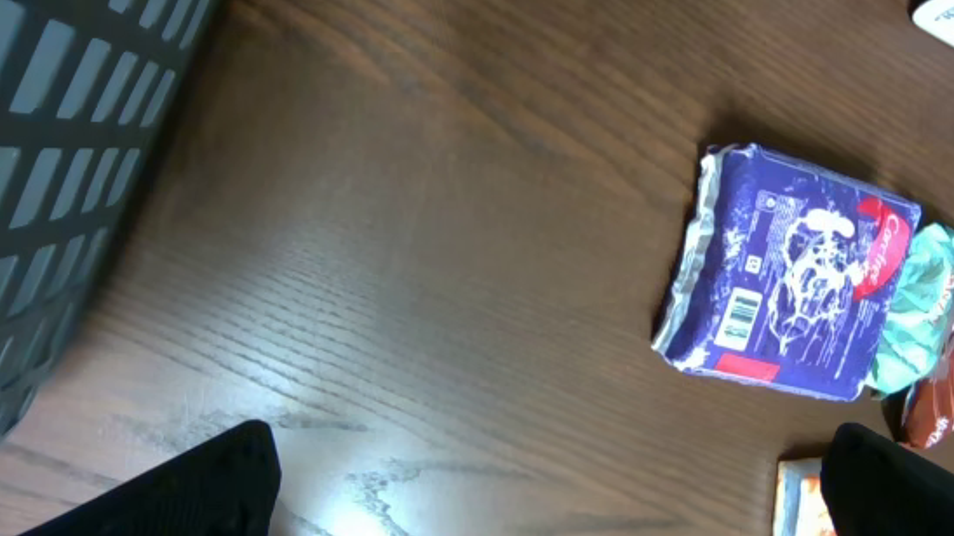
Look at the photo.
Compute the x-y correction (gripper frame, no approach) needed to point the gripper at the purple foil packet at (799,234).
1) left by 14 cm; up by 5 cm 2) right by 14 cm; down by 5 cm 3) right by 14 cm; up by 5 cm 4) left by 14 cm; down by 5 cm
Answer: 2
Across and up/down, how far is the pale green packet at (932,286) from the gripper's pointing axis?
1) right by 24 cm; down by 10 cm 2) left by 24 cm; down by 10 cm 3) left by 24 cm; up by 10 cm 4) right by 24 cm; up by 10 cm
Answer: 1
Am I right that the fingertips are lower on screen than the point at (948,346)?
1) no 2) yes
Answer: 2
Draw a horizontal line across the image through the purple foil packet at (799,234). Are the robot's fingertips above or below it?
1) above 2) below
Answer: 2
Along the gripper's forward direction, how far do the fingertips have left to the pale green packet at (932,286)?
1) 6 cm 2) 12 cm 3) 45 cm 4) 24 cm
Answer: 4
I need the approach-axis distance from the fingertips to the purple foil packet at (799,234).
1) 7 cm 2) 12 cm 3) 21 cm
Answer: 3
